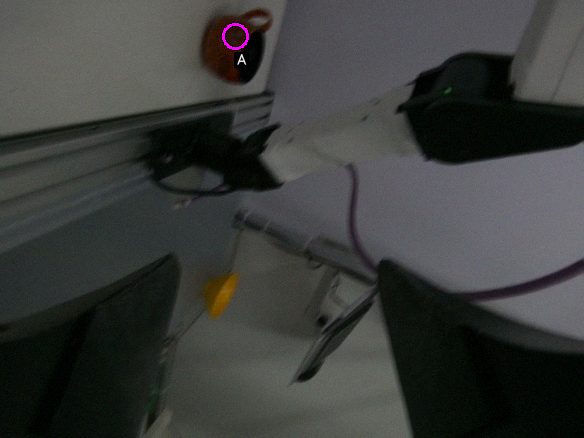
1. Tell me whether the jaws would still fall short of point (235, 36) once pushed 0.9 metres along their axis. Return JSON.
{"estimate": false}
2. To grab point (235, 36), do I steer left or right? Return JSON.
{"estimate": "left"}
